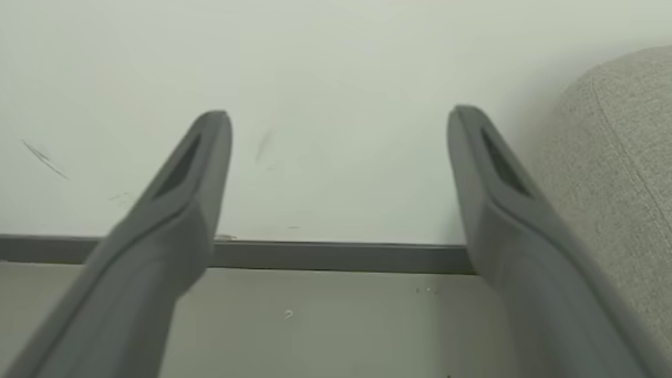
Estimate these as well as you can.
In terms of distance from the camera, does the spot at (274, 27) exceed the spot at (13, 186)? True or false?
false
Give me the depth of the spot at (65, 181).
63.8 centimeters
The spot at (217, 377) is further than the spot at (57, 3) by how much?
13.2 centimeters
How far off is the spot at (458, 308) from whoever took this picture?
65.1 centimeters
